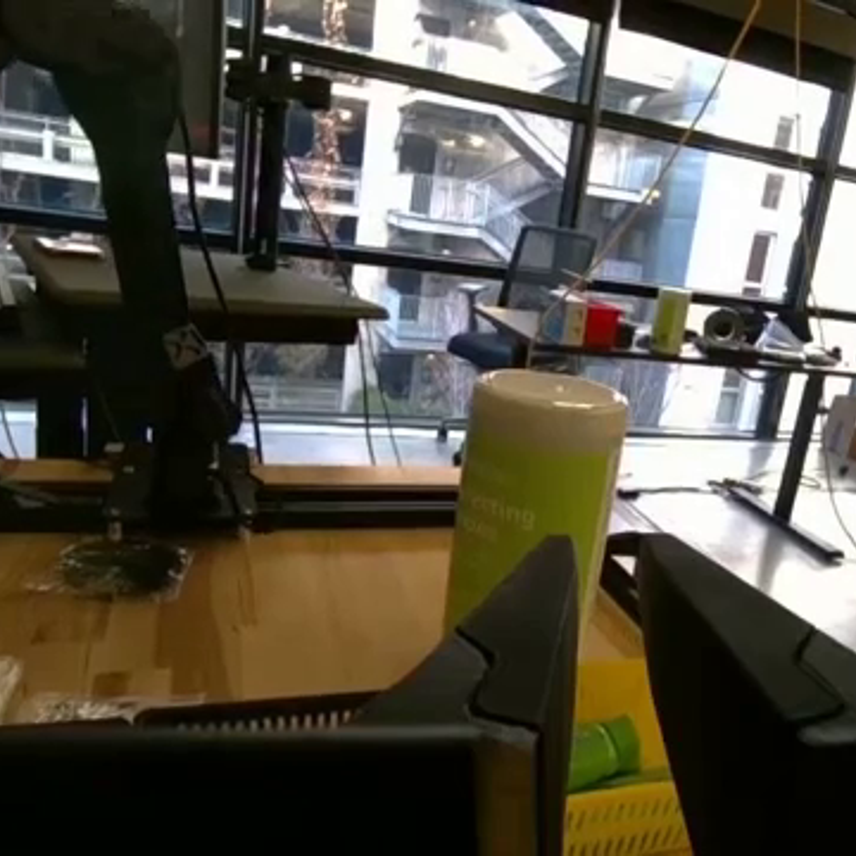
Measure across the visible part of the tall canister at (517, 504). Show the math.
Physical size ≈ 10.1 cm
Opposite edges: (459, 496), (609, 518)
Size in the image = √((609 − 459)² + (518 − 496)²) = 152 px
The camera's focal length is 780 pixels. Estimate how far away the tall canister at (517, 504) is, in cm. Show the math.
Depth = focal length × physical size ÷ size in the image = 780 × 10.1 ÷ 152 = 51.8 cm
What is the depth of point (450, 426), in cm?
365.7
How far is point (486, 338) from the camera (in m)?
3.388
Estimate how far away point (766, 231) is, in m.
4.223
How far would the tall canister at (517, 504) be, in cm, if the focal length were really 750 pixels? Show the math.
Depth = focal length × physical size ÷ size in the image = 750 × 10.1 ÷ 152 = 49.8 cm
